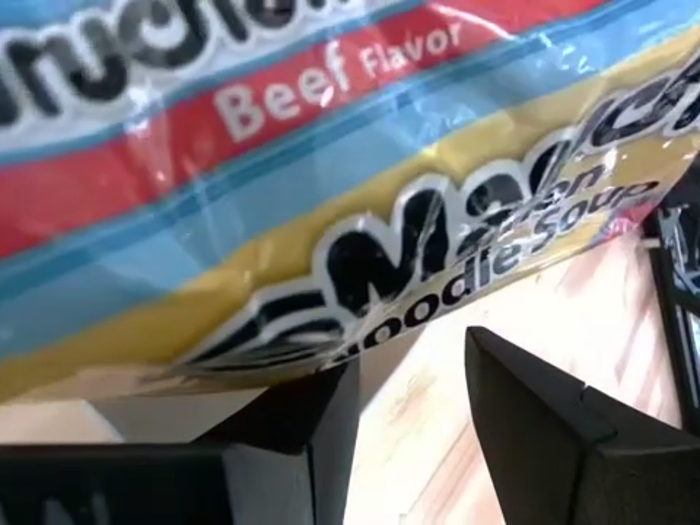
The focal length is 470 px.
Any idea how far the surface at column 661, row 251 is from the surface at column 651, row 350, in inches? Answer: 5in.
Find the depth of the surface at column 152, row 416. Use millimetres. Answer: 143mm.
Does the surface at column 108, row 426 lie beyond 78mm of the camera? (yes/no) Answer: Yes.
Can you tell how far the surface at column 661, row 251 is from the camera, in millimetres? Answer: 588mm.
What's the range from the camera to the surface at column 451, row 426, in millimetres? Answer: 254mm.
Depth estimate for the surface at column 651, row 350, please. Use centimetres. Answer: 54cm.
